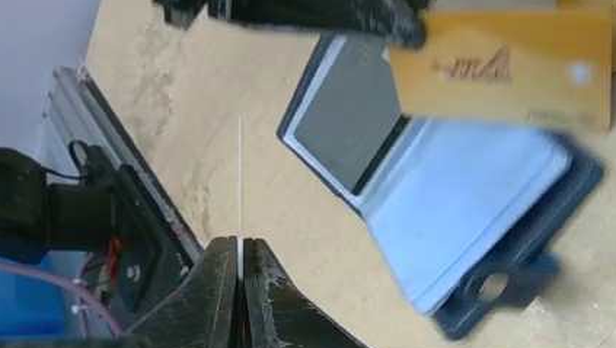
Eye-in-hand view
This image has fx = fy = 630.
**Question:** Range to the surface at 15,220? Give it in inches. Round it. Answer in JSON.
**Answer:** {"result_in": 19}

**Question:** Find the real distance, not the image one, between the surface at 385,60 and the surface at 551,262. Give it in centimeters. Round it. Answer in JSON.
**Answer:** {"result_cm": 12}

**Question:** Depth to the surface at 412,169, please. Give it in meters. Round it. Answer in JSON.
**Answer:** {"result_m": 0.32}

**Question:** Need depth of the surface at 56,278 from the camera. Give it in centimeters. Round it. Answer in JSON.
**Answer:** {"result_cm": 59}

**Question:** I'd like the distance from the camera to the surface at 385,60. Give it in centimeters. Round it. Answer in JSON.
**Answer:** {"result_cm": 32}

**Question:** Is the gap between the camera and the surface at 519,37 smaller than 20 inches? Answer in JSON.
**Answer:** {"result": true}

